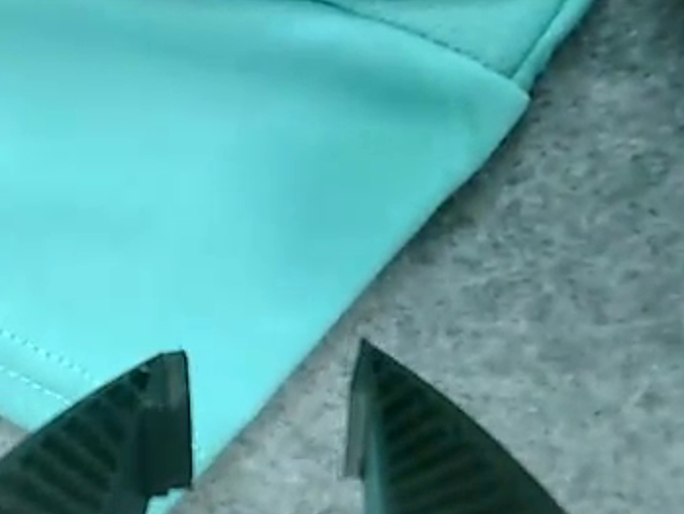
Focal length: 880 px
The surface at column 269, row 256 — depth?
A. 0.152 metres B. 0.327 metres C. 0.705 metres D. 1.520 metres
A
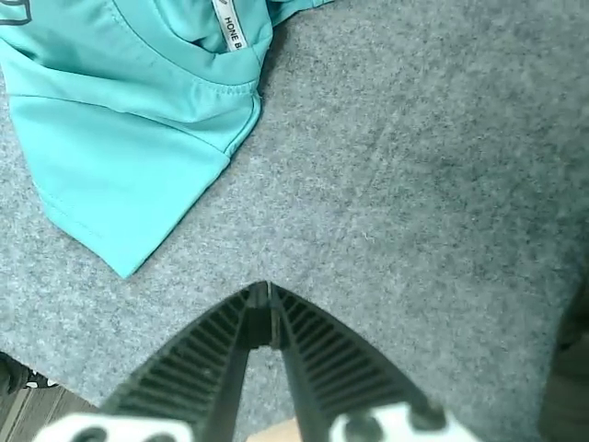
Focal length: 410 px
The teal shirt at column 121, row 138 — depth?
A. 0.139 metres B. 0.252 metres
B
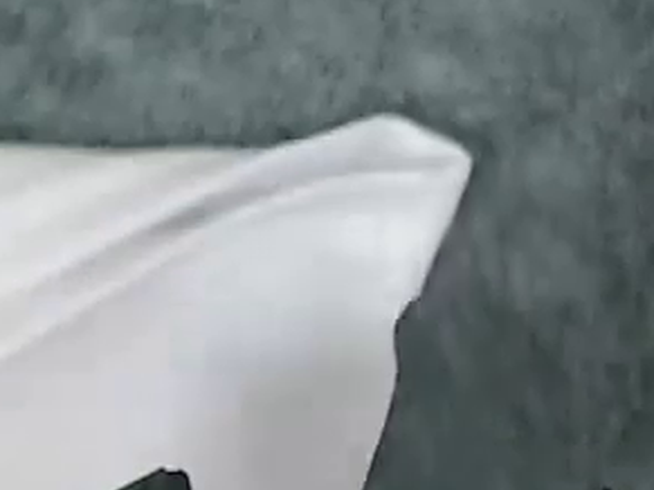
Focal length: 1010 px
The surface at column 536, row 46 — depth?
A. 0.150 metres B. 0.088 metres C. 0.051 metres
A
